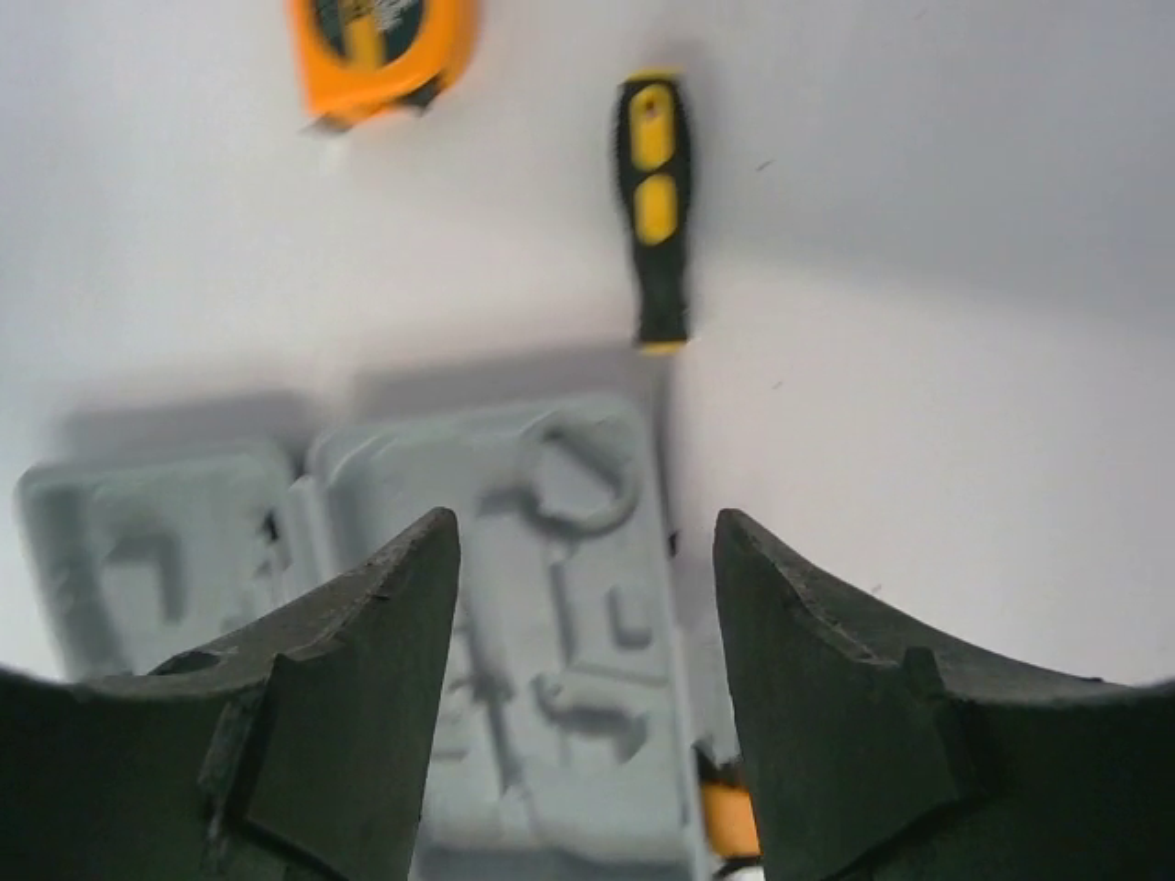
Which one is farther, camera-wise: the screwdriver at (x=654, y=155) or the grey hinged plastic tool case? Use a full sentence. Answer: Looking at the screwdriver at (x=654, y=155) and the grey hinged plastic tool case, the one further back is the grey hinged plastic tool case.
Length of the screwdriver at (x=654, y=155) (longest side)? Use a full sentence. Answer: Along its longest axis, the screwdriver at (x=654, y=155) measures 8.3 cm.
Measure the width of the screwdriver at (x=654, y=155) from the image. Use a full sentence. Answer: The physical width of the screwdriver at (x=654, y=155) comes out to 1.9 cm.
